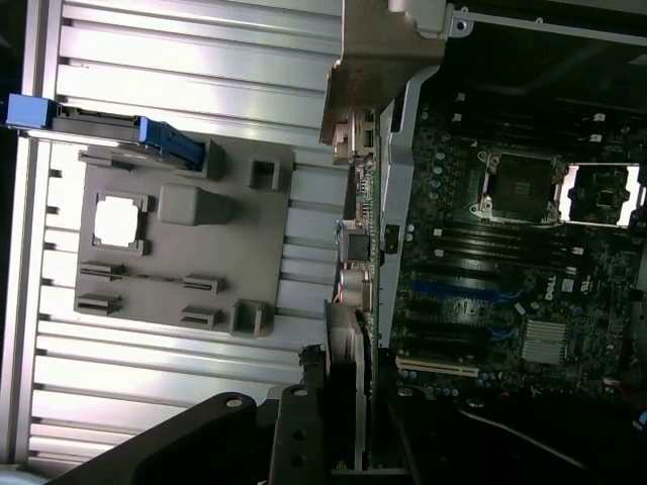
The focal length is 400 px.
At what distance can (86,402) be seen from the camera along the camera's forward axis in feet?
1.468

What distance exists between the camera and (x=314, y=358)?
137 millimetres

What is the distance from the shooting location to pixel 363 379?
0.395ft

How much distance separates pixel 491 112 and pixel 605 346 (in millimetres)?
280

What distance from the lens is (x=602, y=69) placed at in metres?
0.323

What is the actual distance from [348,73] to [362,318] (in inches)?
3.11

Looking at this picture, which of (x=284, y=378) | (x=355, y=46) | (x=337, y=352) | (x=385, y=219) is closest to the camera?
(x=355, y=46)

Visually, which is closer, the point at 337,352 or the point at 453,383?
the point at 337,352

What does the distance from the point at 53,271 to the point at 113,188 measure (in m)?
0.118

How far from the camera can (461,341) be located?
1.391 ft

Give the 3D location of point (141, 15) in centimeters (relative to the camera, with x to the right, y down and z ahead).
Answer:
(-19.2, -24.6, 41.7)

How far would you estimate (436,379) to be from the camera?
16.73 inches

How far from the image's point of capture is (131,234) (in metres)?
0.410

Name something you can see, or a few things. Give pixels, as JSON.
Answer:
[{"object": "gpu", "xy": [356, 263]}]

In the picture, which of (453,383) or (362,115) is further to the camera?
(453,383)

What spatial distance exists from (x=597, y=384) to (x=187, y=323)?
448 mm

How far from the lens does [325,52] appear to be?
1.371 feet

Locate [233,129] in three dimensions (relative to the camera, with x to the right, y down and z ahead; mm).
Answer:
(-96, -126, 425)
